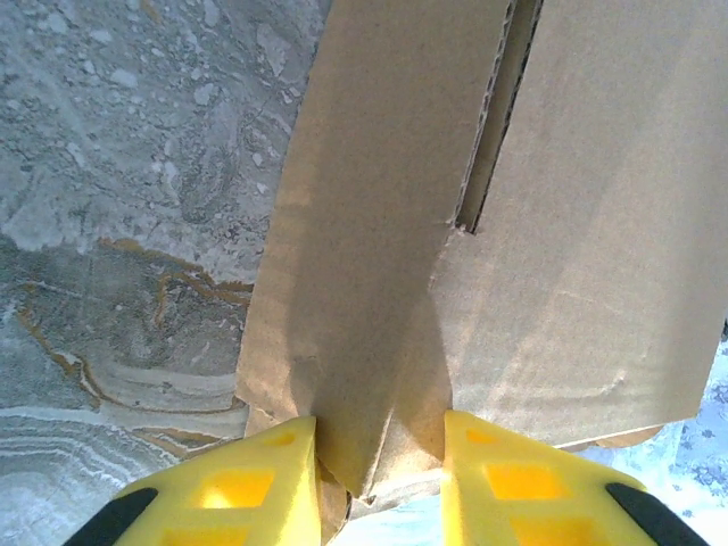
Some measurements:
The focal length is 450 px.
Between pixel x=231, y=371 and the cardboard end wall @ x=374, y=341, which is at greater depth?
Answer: pixel x=231, y=371
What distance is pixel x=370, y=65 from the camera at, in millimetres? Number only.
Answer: 99
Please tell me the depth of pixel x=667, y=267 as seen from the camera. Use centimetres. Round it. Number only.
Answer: 16
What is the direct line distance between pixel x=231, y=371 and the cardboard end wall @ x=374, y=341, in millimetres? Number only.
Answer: 46
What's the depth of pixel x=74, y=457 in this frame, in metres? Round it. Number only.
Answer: 0.09
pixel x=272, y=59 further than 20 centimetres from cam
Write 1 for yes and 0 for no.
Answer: 0
